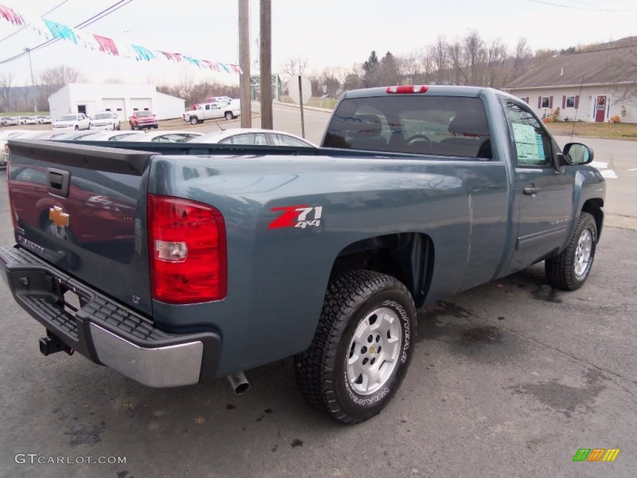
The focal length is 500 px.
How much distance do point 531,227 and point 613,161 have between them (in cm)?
1753

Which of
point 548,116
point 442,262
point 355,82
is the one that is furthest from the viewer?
point 355,82

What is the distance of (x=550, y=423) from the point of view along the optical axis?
2959 mm

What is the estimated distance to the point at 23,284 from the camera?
9.25ft

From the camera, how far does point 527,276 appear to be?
5797 mm

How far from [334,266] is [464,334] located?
1767 mm

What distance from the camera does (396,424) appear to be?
294 centimetres

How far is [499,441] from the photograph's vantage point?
278 centimetres

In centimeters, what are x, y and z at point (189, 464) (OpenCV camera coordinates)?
(-66, 115, 257)

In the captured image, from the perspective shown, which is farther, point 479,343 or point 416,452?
point 479,343

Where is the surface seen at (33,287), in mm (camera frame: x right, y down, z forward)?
(-1601, 271, 2826)

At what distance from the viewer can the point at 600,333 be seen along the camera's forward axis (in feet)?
13.8

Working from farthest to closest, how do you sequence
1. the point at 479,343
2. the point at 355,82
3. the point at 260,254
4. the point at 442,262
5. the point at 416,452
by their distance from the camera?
1. the point at 355,82
2. the point at 479,343
3. the point at 442,262
4. the point at 416,452
5. the point at 260,254

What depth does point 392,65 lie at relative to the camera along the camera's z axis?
73.6 m

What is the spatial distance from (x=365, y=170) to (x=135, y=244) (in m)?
1.22

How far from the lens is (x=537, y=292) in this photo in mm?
5234

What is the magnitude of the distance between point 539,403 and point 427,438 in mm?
880

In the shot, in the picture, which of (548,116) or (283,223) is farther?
(548,116)

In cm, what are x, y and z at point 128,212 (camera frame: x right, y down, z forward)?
(-82, -11, 218)

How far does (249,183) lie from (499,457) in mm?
1929

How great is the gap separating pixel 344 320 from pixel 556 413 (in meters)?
1.52

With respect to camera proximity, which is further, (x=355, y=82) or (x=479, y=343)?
(x=355, y=82)

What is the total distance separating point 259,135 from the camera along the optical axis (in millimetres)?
10453
